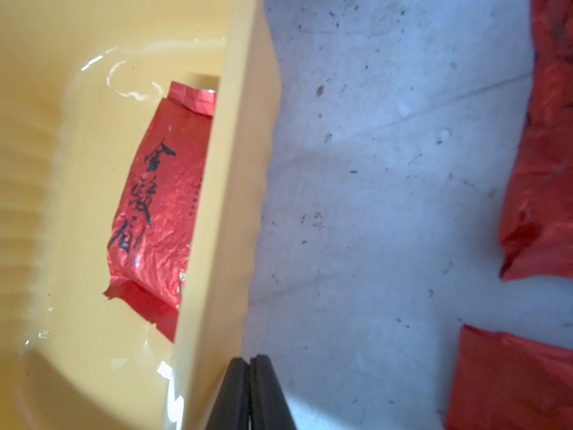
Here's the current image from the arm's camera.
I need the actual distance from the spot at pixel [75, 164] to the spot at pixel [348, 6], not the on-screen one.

approx 0.164 metres

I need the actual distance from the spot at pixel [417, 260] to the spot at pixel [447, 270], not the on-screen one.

approx 0.010 metres

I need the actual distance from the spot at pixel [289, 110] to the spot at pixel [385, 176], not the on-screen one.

approx 0.050 metres

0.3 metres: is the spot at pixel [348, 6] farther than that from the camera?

no

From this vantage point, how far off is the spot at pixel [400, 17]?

I'd estimate 0.118 metres.

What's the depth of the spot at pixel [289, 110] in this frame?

Its depth is about 0.125 metres.

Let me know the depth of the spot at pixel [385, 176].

Looks like 0.113 metres.

